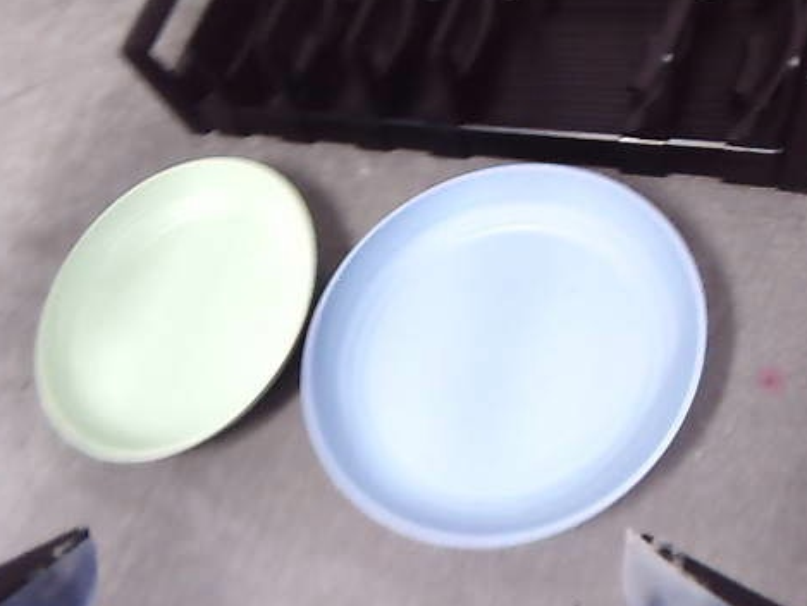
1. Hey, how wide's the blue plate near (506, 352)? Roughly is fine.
approximately 20 centimetres
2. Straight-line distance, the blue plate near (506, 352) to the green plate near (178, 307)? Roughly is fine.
approximately 22 centimetres
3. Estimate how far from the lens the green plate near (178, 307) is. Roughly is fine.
approximately 50 centimetres
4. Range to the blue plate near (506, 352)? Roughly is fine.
approximately 40 centimetres
